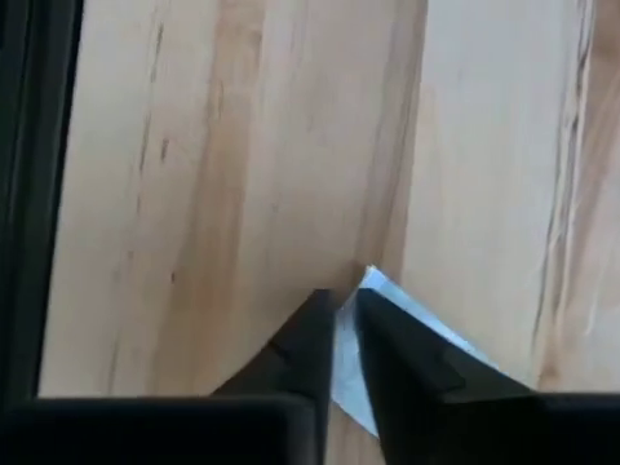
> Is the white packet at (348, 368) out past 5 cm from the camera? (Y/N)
Y
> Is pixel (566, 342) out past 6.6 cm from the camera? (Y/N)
Y
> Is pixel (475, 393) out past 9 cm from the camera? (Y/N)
N
